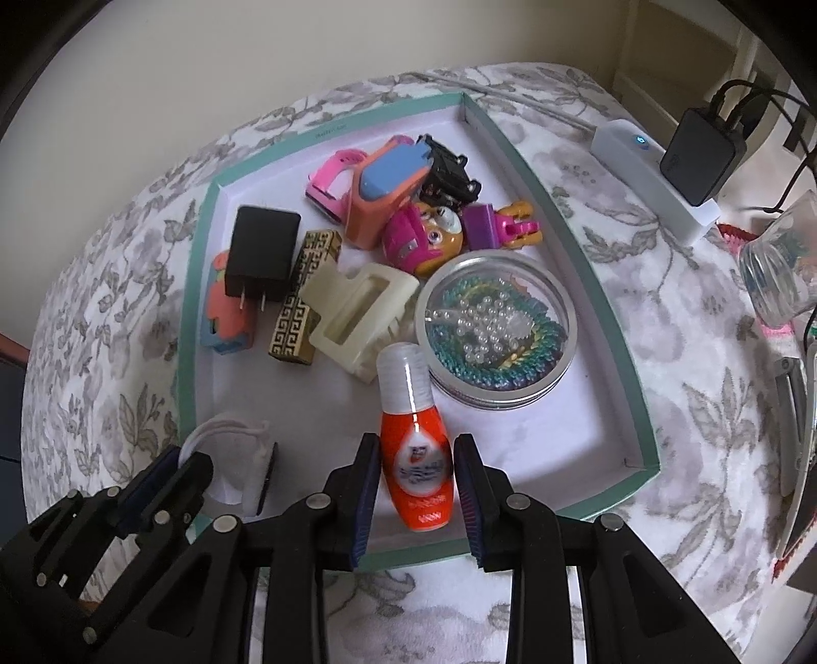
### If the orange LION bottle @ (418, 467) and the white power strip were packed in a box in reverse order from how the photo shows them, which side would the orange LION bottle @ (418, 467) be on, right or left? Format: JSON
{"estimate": "right"}

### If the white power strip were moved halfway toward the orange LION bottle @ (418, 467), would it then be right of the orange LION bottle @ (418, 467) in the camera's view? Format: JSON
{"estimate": "yes"}

